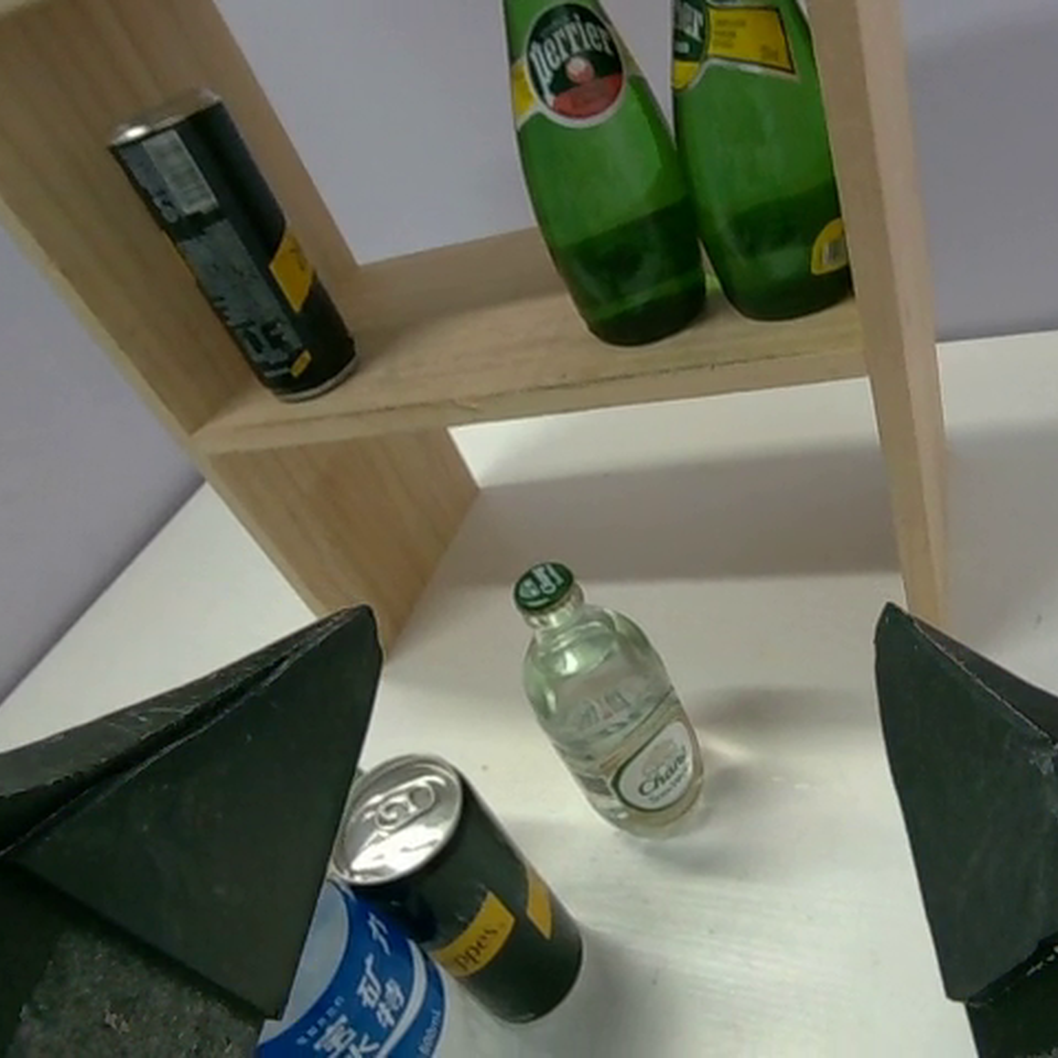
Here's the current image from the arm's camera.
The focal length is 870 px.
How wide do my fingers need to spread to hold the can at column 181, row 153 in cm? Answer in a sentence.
To grasp the can at column 181, row 153, the gripper must open about 5.2cm.
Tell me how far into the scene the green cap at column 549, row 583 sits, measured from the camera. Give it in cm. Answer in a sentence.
From the lens, the green cap at column 549, row 583 is about 36.3cm away.
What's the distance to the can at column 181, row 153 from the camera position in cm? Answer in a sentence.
The camera's distance to the can at column 181, row 153 comes out to 39.0cm.
